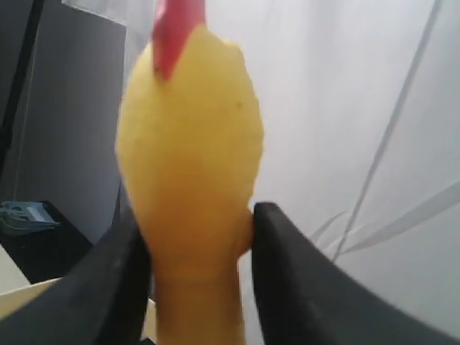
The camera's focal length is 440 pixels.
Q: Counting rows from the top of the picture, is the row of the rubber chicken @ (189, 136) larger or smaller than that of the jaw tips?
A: smaller
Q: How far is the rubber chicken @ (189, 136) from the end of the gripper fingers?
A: approx 4 cm
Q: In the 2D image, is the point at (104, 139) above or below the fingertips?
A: above
